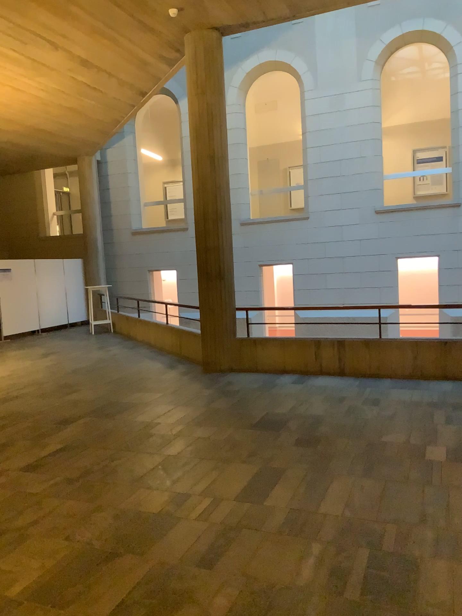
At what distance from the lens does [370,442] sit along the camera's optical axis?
4.18m

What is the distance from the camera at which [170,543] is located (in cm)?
287

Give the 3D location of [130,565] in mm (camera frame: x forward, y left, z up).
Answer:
(2670, 522, -1379)

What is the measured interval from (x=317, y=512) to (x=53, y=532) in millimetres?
1601

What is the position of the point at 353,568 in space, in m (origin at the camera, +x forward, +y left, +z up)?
(2.56, -0.62, -1.33)

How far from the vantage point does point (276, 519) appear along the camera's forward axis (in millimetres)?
3078

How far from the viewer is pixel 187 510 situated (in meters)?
3.26

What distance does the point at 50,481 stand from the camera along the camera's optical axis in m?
3.78

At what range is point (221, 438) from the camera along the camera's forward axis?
4527 millimetres

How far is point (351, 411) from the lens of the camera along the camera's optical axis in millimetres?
4992

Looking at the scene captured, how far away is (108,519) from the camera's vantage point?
3178 mm

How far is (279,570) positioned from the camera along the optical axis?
2566mm

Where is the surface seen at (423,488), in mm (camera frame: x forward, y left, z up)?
(3361, -1272, -1230)

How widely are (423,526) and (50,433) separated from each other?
335 cm
